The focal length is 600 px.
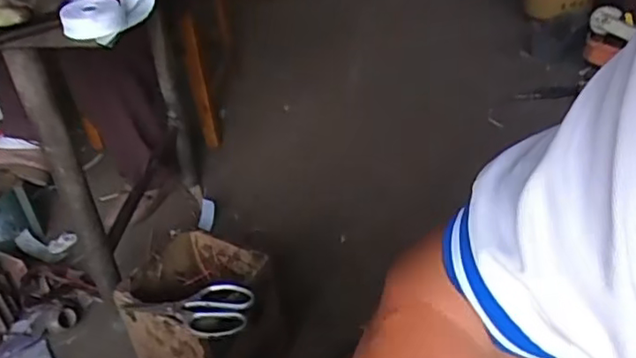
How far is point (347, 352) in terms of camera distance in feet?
3.575

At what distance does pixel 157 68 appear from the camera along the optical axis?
1.438 m

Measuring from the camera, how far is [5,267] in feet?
4.131

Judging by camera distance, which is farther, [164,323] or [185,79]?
[185,79]

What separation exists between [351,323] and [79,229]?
0.512m

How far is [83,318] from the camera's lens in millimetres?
1221

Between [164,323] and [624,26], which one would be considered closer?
[164,323]

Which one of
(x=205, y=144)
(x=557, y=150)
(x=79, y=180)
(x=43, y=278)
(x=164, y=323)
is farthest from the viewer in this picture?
(x=205, y=144)

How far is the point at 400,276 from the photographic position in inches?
13.54

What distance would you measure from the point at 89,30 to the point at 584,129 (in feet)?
2.121

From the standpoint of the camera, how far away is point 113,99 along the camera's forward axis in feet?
4.379

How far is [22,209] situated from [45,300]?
0.298 m

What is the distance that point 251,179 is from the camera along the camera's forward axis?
183.4 cm

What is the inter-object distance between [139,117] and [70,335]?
0.511m

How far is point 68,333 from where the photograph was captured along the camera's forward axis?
1.196m

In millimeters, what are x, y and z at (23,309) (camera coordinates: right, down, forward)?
(-617, 273, 1235)

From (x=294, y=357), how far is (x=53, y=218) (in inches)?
32.56

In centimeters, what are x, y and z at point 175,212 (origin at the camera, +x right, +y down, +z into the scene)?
(-34.5, 8.1, 144.7)

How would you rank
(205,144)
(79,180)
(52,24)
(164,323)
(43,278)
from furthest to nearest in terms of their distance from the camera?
(205,144)
(43,278)
(79,180)
(164,323)
(52,24)

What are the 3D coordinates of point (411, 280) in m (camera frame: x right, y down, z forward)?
(0.052, 0.057, 0.339)

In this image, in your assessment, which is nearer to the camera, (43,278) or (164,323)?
(164,323)

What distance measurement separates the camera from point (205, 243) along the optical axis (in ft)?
3.455

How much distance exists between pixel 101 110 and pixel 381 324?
1.158 metres
